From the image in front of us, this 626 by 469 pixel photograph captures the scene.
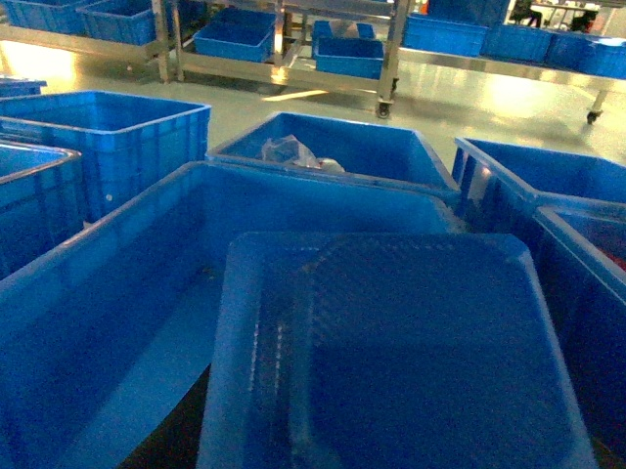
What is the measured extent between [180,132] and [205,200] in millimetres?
380

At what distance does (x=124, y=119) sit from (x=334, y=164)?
557 mm

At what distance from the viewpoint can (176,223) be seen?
449mm

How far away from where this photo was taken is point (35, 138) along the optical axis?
0.594 meters

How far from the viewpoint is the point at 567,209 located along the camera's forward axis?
506mm

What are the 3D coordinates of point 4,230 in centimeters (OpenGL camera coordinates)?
(-32.0, 1.3, -39.3)

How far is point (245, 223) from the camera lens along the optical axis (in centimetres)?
53.4

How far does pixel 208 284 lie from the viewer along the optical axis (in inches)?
20.85

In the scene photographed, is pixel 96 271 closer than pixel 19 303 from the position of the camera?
No

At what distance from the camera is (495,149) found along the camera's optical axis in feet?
3.039

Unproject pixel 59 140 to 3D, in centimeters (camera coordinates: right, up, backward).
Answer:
(-40.0, 15.7, -59.5)

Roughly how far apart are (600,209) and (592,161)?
1.706 feet

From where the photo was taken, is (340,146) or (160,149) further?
(340,146)

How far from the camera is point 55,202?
0.460 metres

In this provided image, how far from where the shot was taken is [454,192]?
1.710ft

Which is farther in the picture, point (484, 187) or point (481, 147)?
point (481, 147)

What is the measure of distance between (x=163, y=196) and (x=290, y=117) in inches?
23.51
